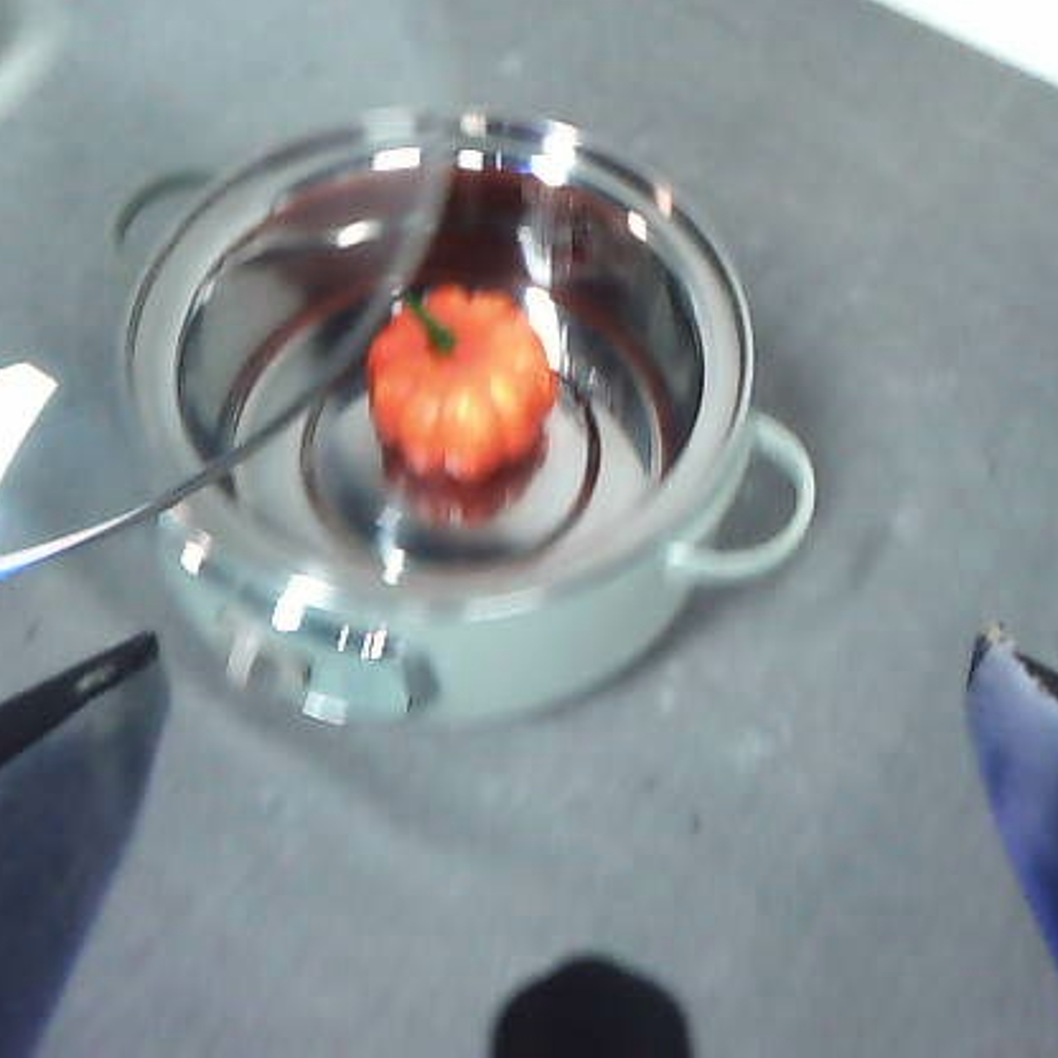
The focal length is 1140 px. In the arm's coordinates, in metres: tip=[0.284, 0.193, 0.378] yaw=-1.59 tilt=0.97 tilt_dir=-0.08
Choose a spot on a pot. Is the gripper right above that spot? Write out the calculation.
Pot: at (504, 652)
Where the gripper would land: (467, 1048)
Offset right in the picture ≈ 0.002 m
Offset up in the picture ≈ 0.112 m
Picture right, in the arm's axes = (cos(yaw), sin(yaw)) = (cos(-1.59), sin(-1.59)) = (-0.019, -1.000)
Picture up, in the arm's axes = (-sin(yaw), cos(yaw)) = (1.000, -0.019)
Move = offset right × picture right + offset up × picture up = 0.002 × (-0.019, -1.000) + 0.112 × (1.000, -0.019) = (0.112, -0.004) m
New position = tip + move = (0.284, 0.193) + (0.112, -0.004) = (0.396, 0.189) m
Length of the move = √(0.112² + (-0.004)²) = 0.112 m
Lined up (within 0.02 m)? 0.112 ≥ 0.02, so no
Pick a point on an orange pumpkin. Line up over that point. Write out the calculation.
Orange pumpkin: at (464, 377)
Where the gripper would land: (467, 1048)
Offset right in the picture ≈ -0.020 m
Offset up in the picture ≈ 0.221 m
Picture right, in the arm's axes = (cos(yaw), sin(yaw)) = (cos(-1.59), sin(-1.59)) = (-0.019, -1.000)
Picture up, in the arm's axes = (-sin(yaw), cos(yaw)) = (1.000, -0.019)
Move = offset right × picture right + offset up × picture up = -0.020 × (-0.019, -1.000) + 0.221 × (1.000, -0.019) = (0.221, 0.016) m
New position = tip + move = (0.284, 0.193) + (0.221, 0.016) = (0.505, 0.209) m
Length of the move = √(0.221² + 0.016²) = 0.222 m
Lined up before moving (within 0.02 m)? 0.222 ≥ 0.02, so no
